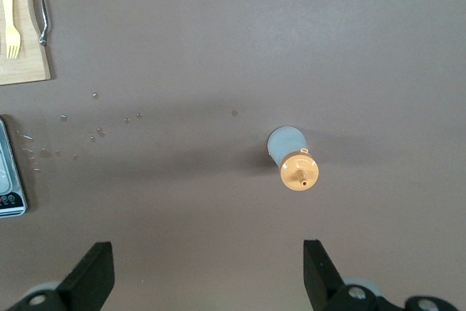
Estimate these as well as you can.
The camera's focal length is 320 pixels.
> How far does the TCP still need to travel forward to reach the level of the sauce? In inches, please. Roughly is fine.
11in.
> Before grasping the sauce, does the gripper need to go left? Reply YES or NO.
NO.
